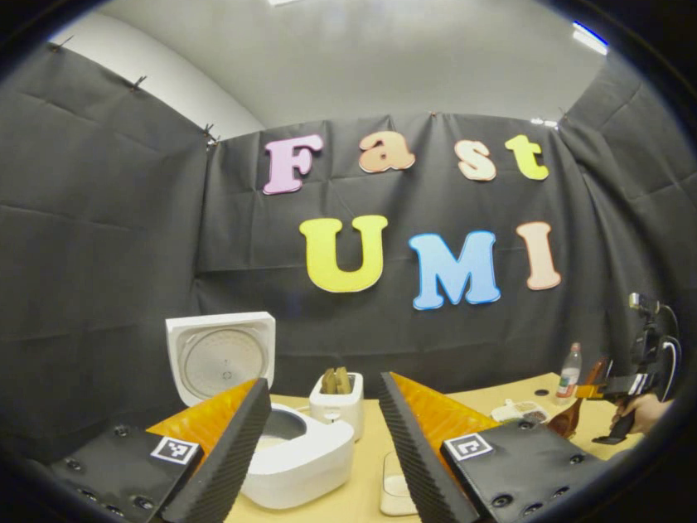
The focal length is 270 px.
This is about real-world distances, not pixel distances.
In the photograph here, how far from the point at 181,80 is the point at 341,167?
2044 mm

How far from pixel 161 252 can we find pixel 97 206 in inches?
15.28

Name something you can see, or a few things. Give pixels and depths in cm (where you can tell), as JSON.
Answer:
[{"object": "white rice cooker", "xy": [292, 457], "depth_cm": 28.1}, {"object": "small white dish", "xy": [396, 486]}, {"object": "white chopstick holder", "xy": [336, 408], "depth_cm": 56.5}]

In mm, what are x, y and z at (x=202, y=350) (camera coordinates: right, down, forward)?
(-309, 220, 479)

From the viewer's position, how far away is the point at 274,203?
1.17m

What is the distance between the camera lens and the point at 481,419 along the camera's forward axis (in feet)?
0.28

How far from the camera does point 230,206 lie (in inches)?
47.71

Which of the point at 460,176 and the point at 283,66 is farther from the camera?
the point at 283,66

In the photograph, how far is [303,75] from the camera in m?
2.11

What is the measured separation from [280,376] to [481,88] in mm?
3140

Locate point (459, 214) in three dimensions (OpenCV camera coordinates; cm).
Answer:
(47.0, -22.2, 102.9)

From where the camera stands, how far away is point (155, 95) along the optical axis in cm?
81.1

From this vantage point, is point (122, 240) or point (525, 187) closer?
point (122, 240)

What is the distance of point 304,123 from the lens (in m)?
1.27

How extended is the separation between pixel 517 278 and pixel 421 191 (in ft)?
1.92

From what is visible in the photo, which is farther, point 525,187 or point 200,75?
point 200,75

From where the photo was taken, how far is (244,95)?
240.1cm

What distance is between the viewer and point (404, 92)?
7.269 ft
